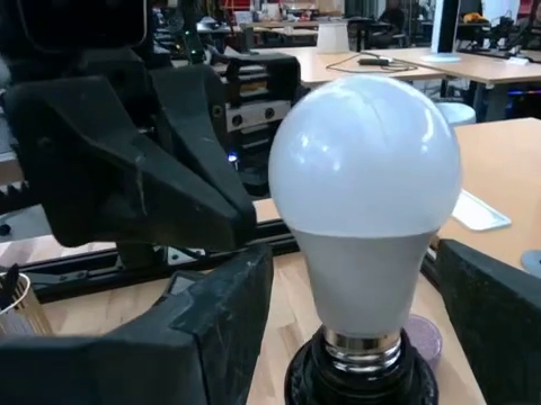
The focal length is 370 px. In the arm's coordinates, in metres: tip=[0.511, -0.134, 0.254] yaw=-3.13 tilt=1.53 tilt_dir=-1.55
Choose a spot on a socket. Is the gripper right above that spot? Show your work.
Socket: pixel (358, 389)
Going straight down, the gripper lands at: (355, 260)
Gap right in the picture ≈ 0.001 m
Gap up in the picture ≈ -0.013 m
Picture right, in the arm's axes = (cos(yaw), sin(yaw)) = (cos(-3.13), sin(-3.13)) = (-1.000, -0.012)
Picture up, in the arm's axes = (-sin(yaw), cos(yaw)) = (0.012, -1.000)
Move = gap right × picture right + gap up × picture up = 0.001 × (-1.000, -0.012) + (-0.013) × (0.012, -1.000) = (-0.001, 0.013) m
Goal = tip + move = (0.511, -0.134) + (-0.001, 0.013) = (0.510, -0.121) m
Length of the move = √((-0.001)² + 0.013²) = 0.013 m
Lined up (within 0.02 m)? 0.013 < 0.02, so yes
